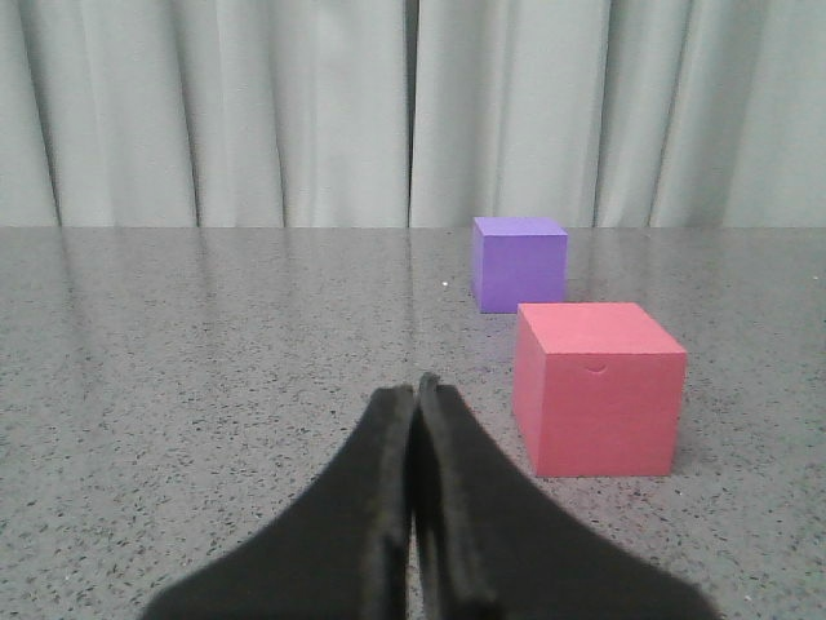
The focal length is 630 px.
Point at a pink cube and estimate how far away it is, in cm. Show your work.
Position in the image: (598, 367)
Endpoints: (599, 304), (599, 474)
Size in the image = 474 - 304 = 170 px
True size ~ 8.0 cm
Distance = focal length * true size / size in the image = 630 * 8.0 / 170 = 29.6 cm
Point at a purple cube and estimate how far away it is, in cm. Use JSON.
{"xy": [520, 252], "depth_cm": 46.0}
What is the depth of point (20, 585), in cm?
22.6
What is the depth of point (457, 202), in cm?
71.7
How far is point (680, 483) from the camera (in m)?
0.284
